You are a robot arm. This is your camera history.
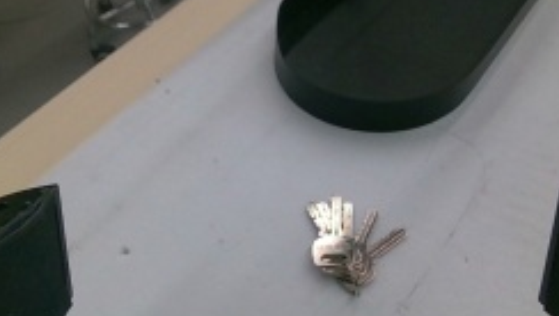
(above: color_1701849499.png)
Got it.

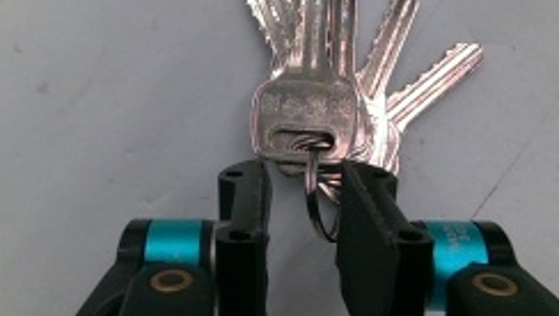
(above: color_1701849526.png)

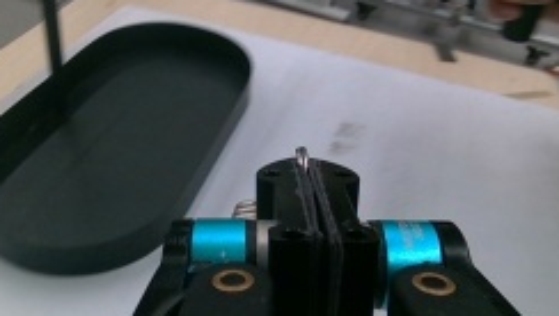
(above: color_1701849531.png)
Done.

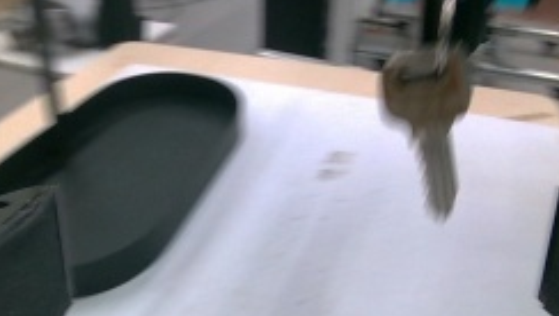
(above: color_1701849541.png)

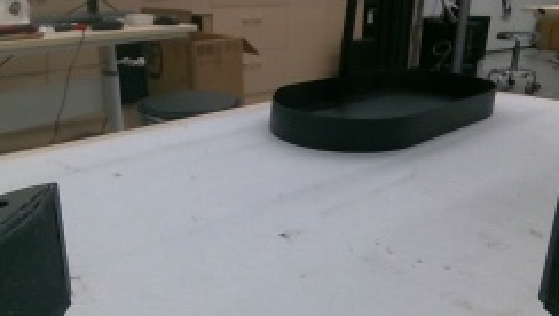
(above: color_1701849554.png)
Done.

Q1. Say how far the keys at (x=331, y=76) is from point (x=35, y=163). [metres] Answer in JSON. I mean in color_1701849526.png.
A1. {"estimate_m": 0.077}

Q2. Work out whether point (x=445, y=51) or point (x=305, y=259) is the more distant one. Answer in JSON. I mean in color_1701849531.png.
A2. {"estimate": "point (x=445, y=51)"}

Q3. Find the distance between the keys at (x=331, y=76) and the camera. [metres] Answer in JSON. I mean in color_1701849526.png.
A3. {"estimate_m": 0.121}

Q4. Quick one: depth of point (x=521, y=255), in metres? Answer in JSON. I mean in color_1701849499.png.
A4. {"estimate_m": 0.283}

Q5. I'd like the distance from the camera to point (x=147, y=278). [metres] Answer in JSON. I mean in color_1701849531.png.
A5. {"estimate_m": 0.307}

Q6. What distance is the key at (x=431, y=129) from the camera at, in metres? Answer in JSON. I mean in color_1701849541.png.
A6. {"estimate_m": 0.128}

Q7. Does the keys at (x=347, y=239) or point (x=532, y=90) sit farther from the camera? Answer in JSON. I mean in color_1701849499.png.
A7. {"estimate": "point (x=532, y=90)"}

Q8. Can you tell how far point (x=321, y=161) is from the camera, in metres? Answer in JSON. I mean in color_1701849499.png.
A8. {"estimate_m": 0.332}

